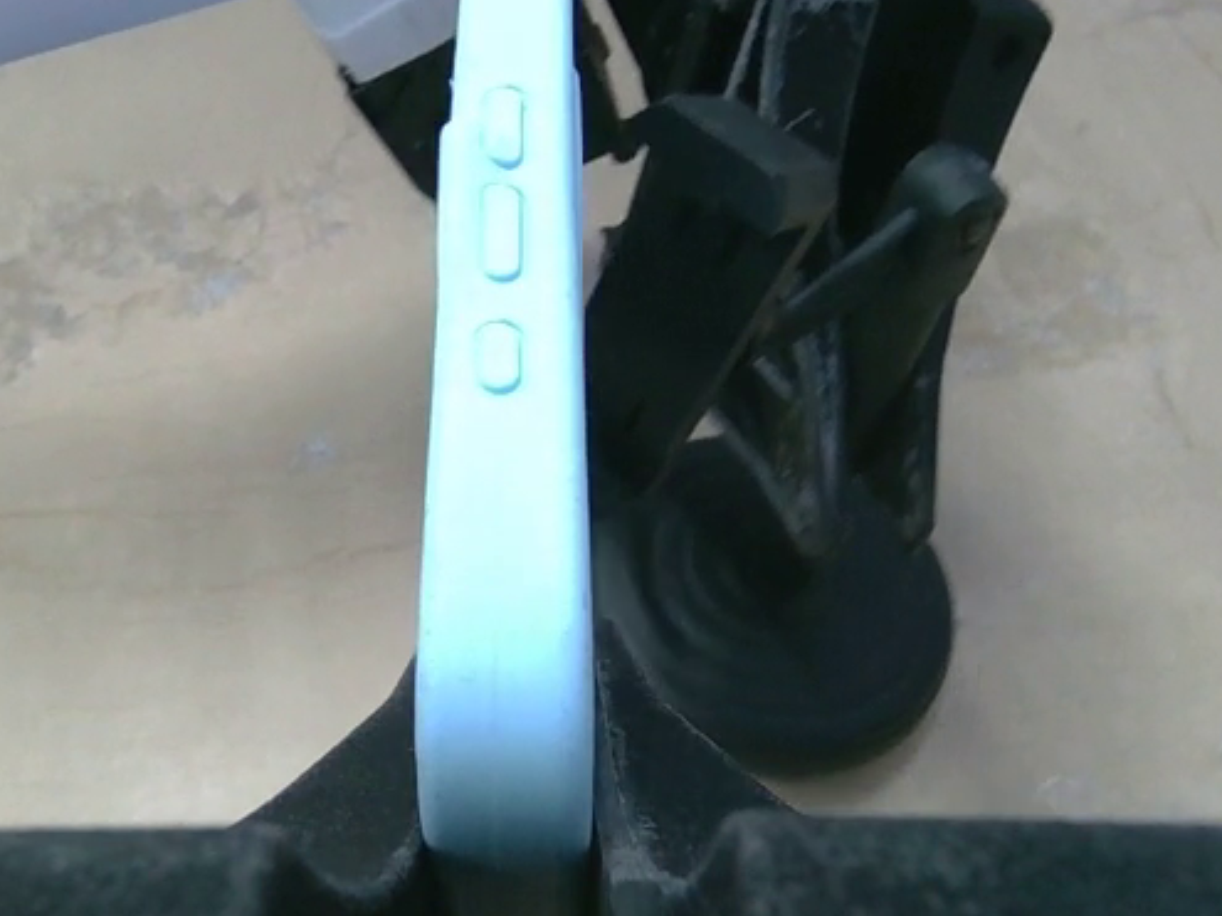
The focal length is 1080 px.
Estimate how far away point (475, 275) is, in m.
0.09
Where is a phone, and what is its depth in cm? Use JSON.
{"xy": [504, 660], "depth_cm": 7.1}
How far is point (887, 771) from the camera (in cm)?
30.3
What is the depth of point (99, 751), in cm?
34.2
